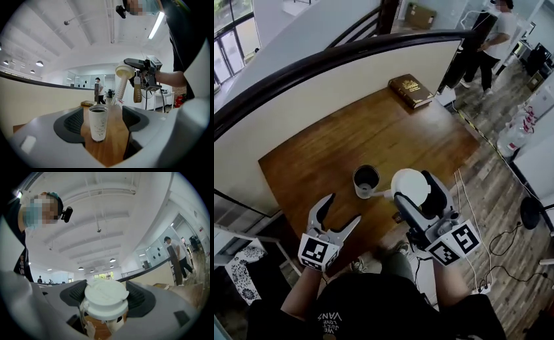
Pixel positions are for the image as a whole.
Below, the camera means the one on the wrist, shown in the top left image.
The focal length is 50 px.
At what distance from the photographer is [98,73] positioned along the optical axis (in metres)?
4.085

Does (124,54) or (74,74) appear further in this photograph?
(74,74)

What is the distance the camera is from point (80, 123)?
6.3 centimetres

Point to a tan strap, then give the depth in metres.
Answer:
[137, 95], 0.137 metres

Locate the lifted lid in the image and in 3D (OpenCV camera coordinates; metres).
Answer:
(125, 70), at (0.080, -0.048, 0.174)

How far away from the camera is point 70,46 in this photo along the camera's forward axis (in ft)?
7.895

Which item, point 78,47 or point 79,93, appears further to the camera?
point 78,47

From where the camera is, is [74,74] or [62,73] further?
[74,74]

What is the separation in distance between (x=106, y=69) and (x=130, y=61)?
3.947m

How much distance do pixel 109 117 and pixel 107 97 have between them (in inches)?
163.76

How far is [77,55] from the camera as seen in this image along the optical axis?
2.486 m

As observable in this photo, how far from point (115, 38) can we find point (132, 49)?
104.2 centimetres

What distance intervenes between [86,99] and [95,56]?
211.5cm

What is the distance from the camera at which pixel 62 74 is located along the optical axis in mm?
2660

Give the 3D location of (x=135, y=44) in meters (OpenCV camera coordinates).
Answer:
(1.726, -2.115, 2.019)

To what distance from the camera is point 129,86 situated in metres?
1.887

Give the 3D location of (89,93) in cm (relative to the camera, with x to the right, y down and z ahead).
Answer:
(-32.4, 23.5, 105.6)

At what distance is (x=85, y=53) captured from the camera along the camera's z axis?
2406mm

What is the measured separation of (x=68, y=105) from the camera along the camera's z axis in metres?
0.483
